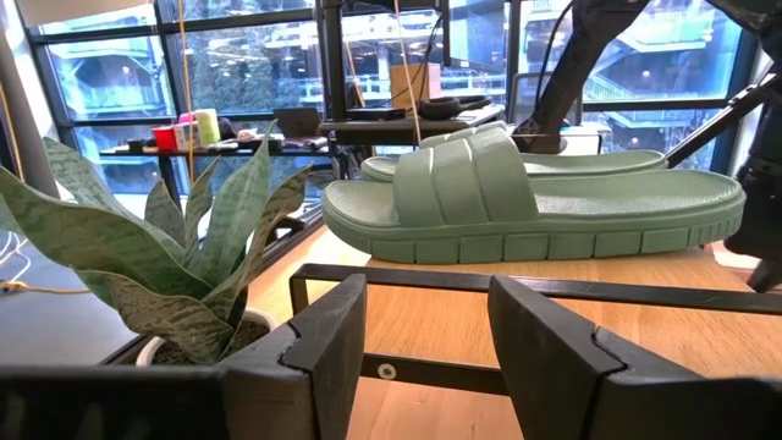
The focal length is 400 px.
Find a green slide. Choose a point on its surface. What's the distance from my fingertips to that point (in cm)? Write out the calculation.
Where the fingertips would meet: at (431, 293), depth ≈ 11.0 cm
Green slide: at (506, 214), depth ≈ 24.4 cm
Forward = object depth - fingertip depth = 24.4 - 11.0 = 13.4 cm
Right of the fingertips ≈ 5.9 cm
Down from the fingertips ≈ -2.5 cm
Straight-line distance = √(forward² + right² + down²) = √(13.4² + 5.9² + (-2.5)²) = 14.9 cm
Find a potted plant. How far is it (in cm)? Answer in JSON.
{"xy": [172, 281], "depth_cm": 23.7}
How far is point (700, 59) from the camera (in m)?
2.736
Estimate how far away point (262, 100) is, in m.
3.254
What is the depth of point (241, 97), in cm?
326.8
